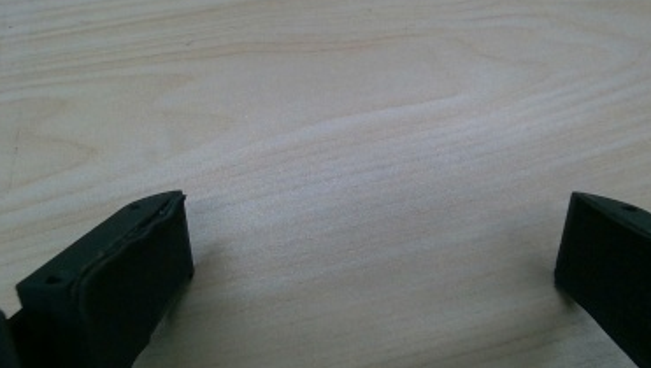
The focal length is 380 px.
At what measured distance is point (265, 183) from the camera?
0.11 metres

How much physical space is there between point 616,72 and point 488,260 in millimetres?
84

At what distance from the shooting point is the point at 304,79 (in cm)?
12.6

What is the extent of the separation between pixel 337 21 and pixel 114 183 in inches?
3.62

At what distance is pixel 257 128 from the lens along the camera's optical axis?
11.8cm

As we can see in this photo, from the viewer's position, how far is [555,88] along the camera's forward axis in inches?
4.76

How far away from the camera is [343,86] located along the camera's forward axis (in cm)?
12.4

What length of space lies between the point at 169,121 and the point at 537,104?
116 millimetres

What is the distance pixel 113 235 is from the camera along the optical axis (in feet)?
0.23

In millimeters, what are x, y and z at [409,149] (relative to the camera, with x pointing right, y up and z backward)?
(25, 10, -113)

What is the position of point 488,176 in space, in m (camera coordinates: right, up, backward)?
(0.047, 0.002, -0.108)

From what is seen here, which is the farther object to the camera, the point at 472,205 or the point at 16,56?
the point at 16,56

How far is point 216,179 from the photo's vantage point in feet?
0.36

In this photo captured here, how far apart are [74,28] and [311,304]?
13.1 cm

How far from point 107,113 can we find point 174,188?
0.04m

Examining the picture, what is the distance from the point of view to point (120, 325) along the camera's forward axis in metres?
0.07

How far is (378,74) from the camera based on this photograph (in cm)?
12.6

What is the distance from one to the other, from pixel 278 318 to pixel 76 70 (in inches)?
4.27

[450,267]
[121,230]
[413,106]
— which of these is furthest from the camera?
[413,106]

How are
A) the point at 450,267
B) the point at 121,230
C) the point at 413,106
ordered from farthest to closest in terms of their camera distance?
the point at 413,106, the point at 450,267, the point at 121,230

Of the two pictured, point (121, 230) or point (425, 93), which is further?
point (425, 93)

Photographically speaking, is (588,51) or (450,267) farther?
(588,51)

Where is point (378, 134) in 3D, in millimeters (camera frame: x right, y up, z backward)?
(16, 15, -116)
